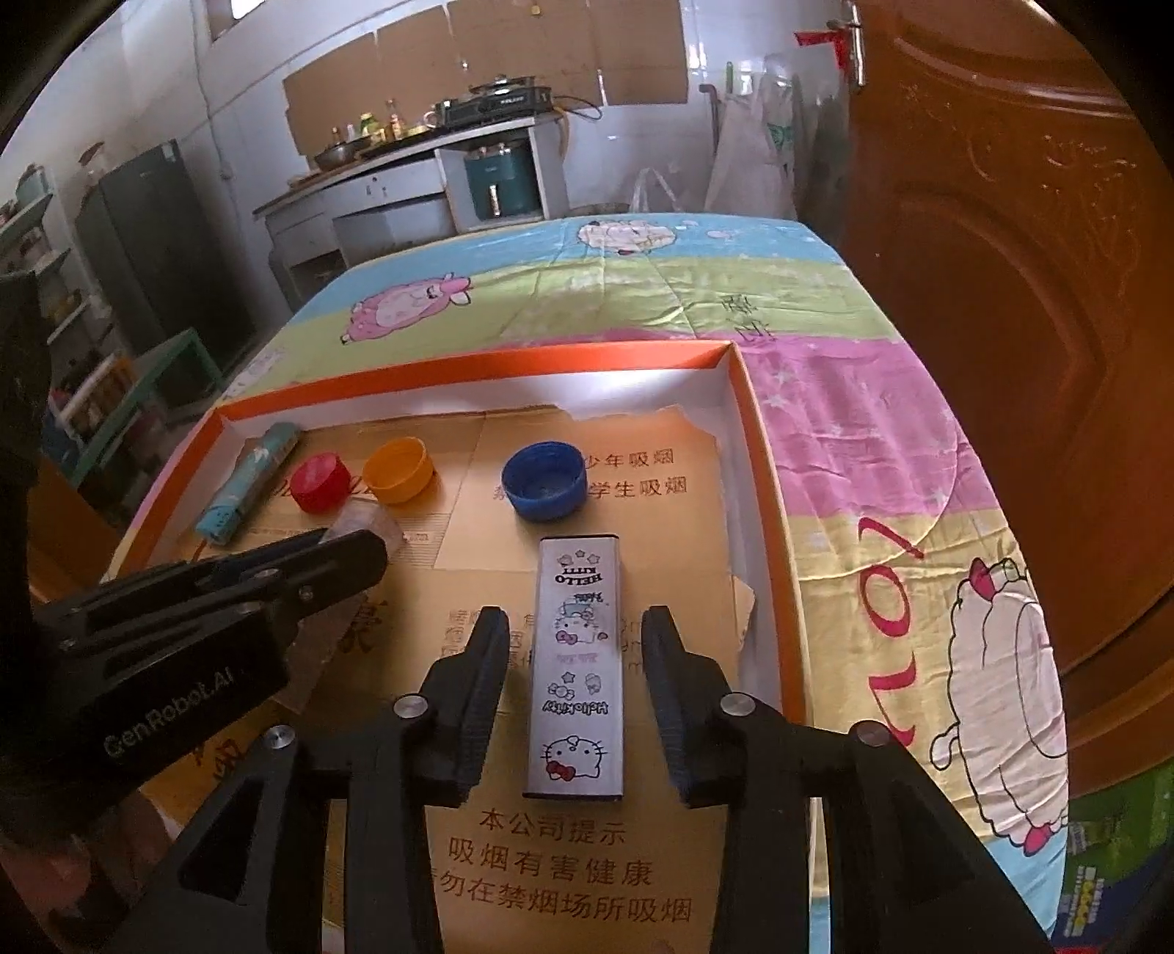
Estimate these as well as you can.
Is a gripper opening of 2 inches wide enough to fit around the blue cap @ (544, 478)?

yes

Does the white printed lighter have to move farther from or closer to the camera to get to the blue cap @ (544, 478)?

farther

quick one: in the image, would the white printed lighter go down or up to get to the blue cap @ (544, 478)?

up

